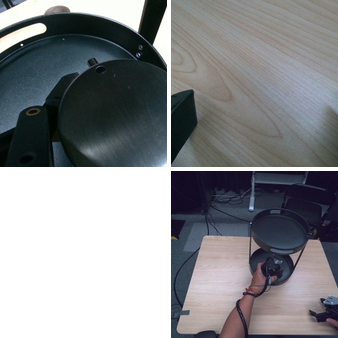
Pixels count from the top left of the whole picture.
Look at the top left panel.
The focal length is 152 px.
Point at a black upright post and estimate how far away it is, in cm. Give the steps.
Position in the image: (151, 17)
Edges: (141, 16), (161, 22)
Size in the image = √((161 − 141)² + (22 − 16)²) = 21 px
True size ≈ 2.3 cm
Depth = focal length × true size ÷ size in the image = 152 × 2.3 ÷ 21 = 16.6 cm
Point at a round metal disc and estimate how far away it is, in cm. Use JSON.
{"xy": [127, 115], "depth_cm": 6.9}
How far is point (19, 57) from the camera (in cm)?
22.7
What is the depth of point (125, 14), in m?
0.281
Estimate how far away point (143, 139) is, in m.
0.062
